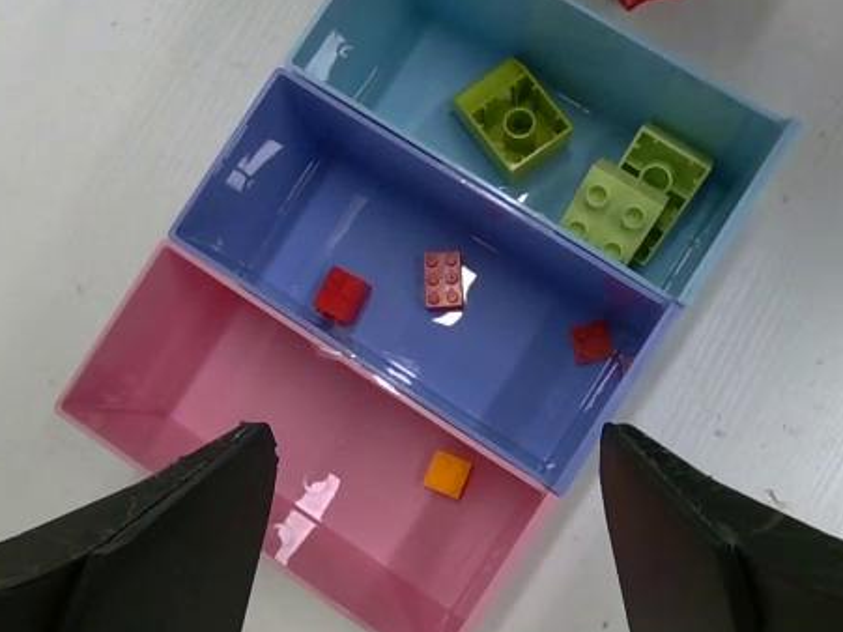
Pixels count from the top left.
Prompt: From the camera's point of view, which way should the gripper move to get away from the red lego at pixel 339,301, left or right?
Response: right

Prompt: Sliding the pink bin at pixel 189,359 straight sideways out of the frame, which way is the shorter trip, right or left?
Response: left

